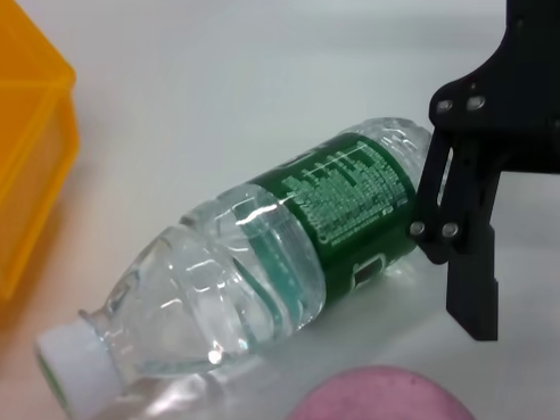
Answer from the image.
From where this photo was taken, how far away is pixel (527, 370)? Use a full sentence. The distance from the camera to pixel (527, 370) is 26.8 cm.
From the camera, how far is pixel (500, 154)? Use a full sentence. Pixel (500, 154) appears at a camera distance of 20.7 cm.
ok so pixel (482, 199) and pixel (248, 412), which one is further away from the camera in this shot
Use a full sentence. Checking pixel (482, 199) against pixel (248, 412), the farther from the camera turns out to be pixel (248, 412).
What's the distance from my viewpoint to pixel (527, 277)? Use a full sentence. The distance between the lens and pixel (527, 277) is 30.6 cm.
